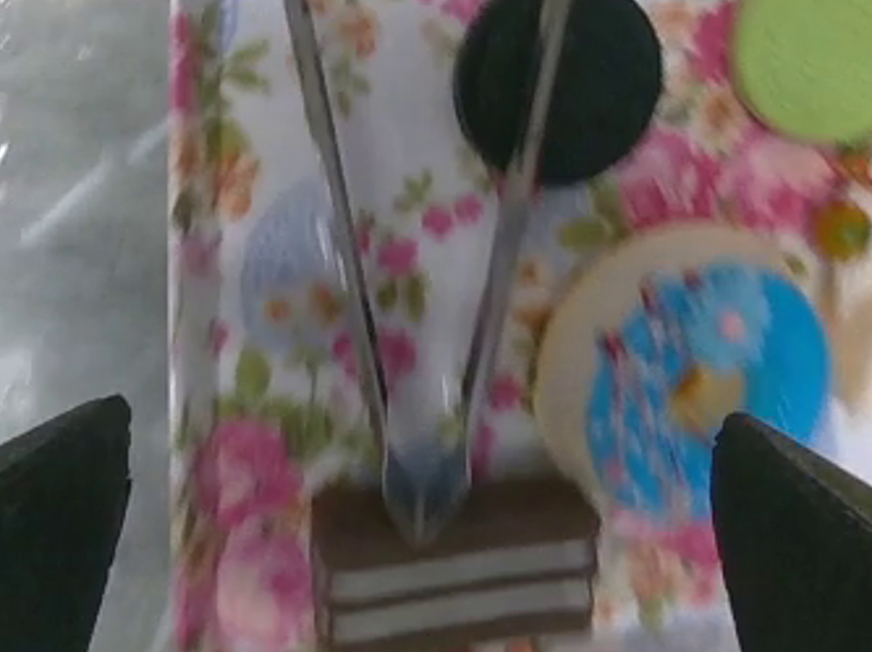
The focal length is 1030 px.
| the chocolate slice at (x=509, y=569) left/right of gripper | right |
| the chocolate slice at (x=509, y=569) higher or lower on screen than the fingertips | lower |
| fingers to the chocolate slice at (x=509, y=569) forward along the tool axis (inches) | 0.8 |
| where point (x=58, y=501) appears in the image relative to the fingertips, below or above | below |
